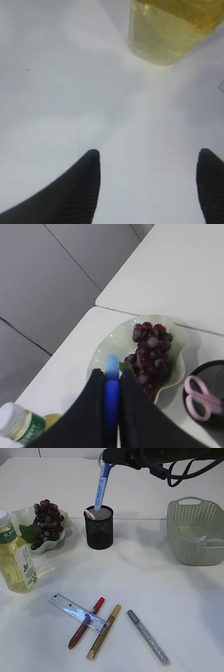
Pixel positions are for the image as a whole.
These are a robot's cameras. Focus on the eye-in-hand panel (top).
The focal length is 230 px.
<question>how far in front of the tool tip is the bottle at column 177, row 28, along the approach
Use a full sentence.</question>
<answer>The forward distance from the fingertips along the tool axis to the bottle at column 177, row 28 is 2.0 inches.</answer>
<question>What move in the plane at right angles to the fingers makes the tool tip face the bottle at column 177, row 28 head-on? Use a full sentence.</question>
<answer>Relative to where the gripper currently aims, the bottle at column 177, row 28 lies 0.7 inches right and 2.6 inches up.</answer>
